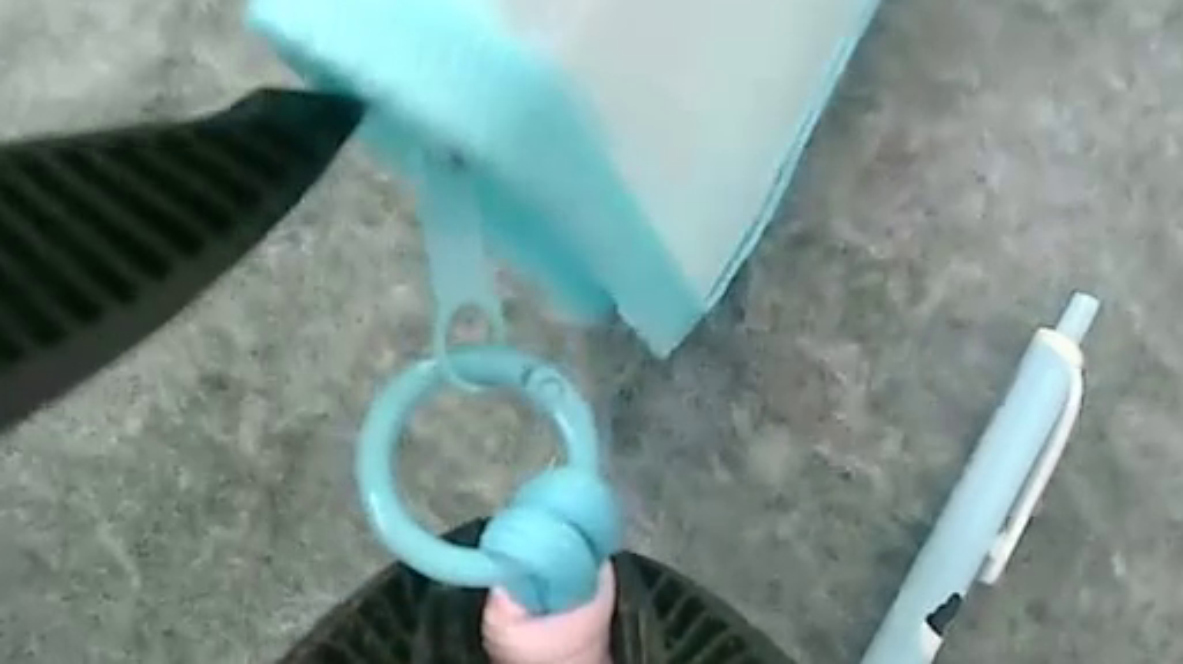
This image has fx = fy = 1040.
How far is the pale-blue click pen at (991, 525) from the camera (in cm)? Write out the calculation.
Physical size ~ 1.6 cm
Edges: (947, 502), (1018, 540)
Apparent size = sqrt((1018 - 947)**2 + (540 - 502)**2) = 81 px
Distance = focal length * physical size / apparent size = 1040 * 1.6 / 81 = 20.5 cm
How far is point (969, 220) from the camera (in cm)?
20.4
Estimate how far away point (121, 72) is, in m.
0.19
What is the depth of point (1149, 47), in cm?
21.1
